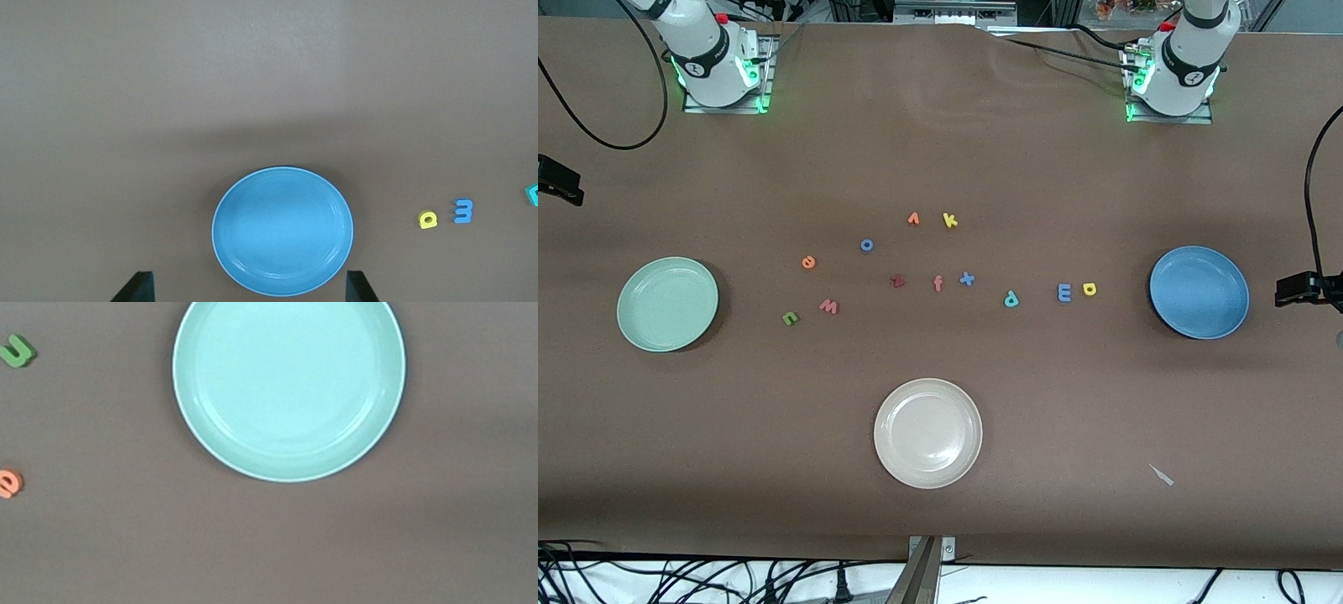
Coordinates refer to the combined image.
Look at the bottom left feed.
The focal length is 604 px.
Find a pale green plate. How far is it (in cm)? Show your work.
Location: (290, 366)
Edges: (173, 366), (405, 366)
Size in pixels = 405 - 173 = 232 px
Real size ≈ 19.8 cm
Distance = focal length * real size / size in pixels = 604 * 19.8 / 232 = 51.5 cm
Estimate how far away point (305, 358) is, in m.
0.533
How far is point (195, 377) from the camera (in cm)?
52.9
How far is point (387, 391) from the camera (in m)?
0.527
